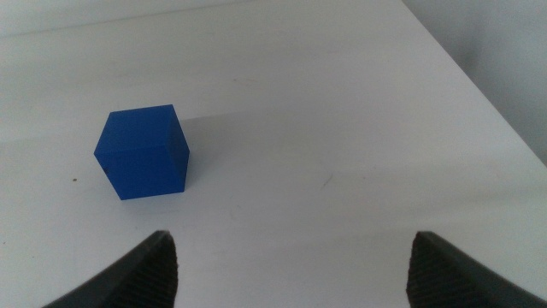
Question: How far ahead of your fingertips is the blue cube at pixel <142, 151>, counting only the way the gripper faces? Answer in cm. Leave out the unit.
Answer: 15.8

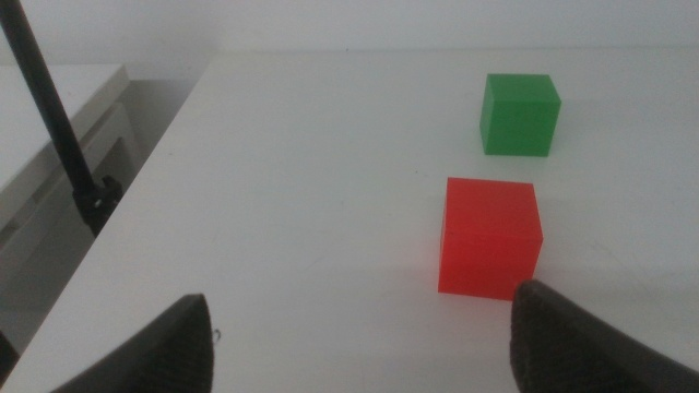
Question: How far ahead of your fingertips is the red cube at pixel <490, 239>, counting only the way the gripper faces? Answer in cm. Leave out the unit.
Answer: 14.1

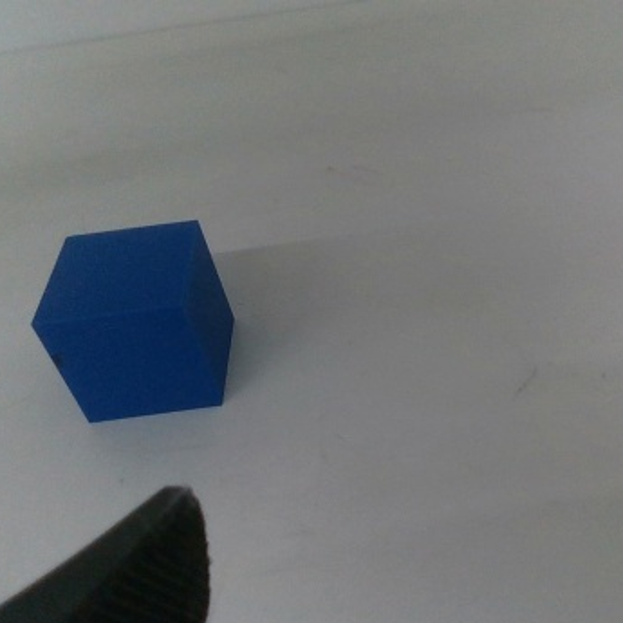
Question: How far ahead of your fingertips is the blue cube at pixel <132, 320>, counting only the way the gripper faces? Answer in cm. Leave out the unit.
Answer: 15.9

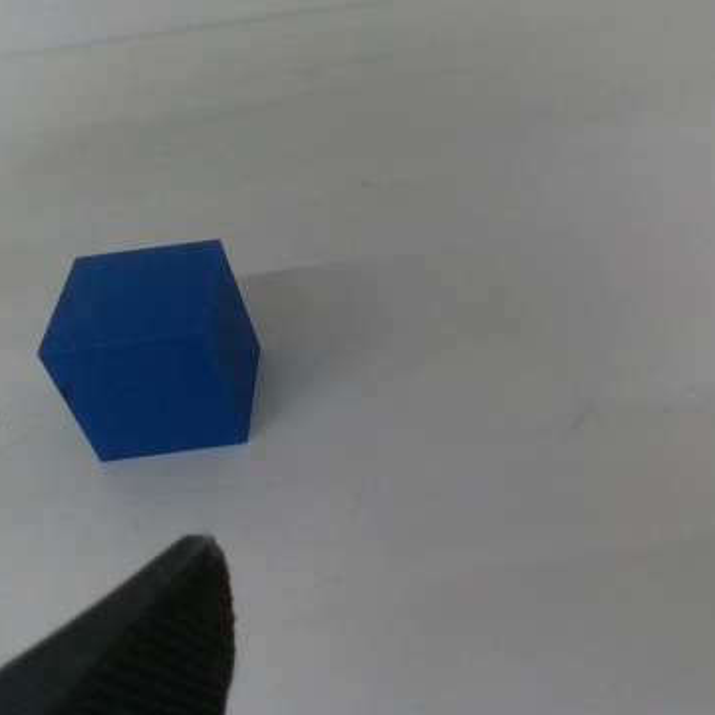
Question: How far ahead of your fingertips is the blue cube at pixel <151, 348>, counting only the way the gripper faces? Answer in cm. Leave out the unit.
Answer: 15.8

